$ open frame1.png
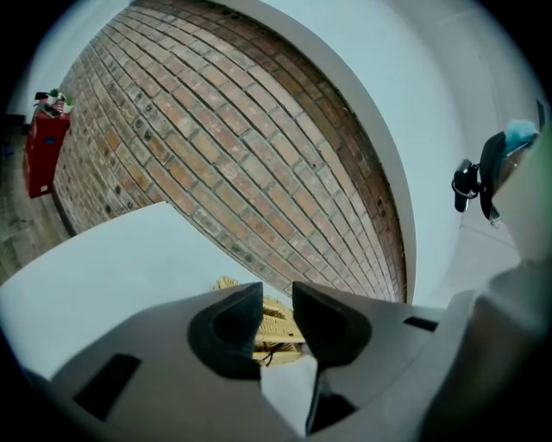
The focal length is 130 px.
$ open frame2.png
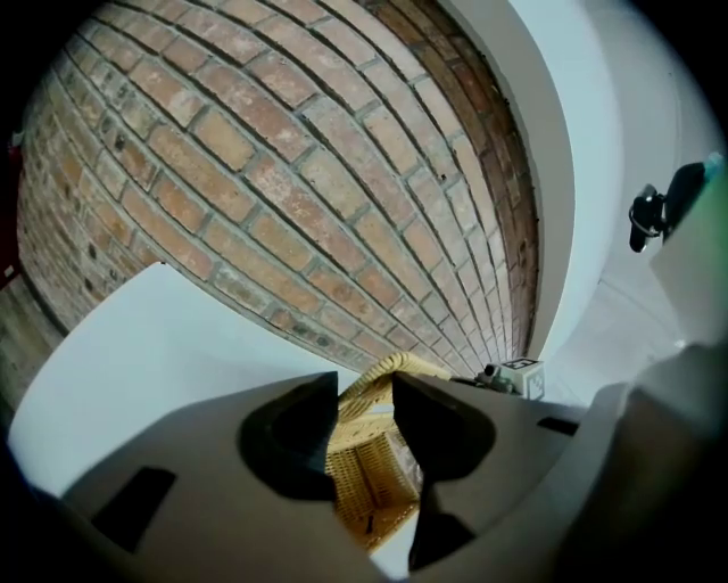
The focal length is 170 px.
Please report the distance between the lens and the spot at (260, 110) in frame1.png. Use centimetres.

33.5 centimeters

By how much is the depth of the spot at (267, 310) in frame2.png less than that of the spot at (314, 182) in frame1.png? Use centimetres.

14.3 centimeters

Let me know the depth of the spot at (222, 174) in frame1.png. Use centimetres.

37.1 centimeters

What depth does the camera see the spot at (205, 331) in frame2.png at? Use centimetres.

19.7 centimeters

